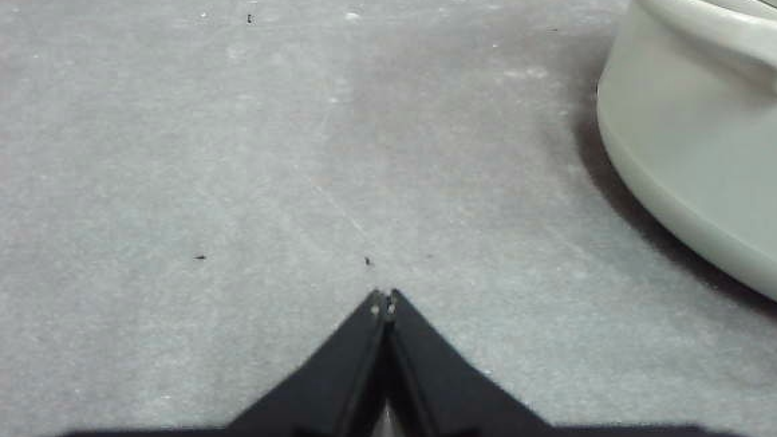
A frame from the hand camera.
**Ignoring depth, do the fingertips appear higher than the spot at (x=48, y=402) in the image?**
yes

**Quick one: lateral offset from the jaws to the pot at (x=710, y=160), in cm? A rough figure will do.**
13 right

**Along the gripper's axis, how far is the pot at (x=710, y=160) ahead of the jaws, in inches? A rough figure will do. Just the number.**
4

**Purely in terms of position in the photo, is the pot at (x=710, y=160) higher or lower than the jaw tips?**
higher

